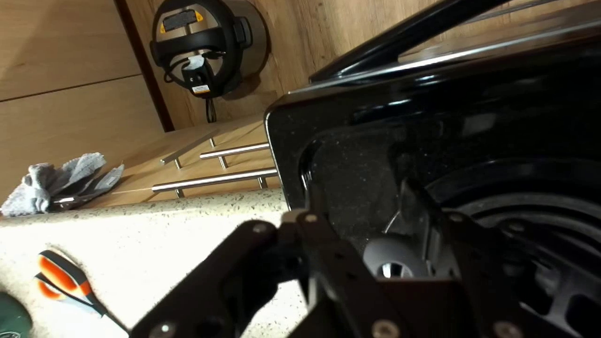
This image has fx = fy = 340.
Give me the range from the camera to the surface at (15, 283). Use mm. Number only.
508

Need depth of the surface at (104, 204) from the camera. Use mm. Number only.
537

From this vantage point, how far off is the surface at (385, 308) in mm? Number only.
74

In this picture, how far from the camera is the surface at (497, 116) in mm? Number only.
187

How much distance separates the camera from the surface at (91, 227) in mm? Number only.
408

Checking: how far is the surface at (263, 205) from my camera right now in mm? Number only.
319

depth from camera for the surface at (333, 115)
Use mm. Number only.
208

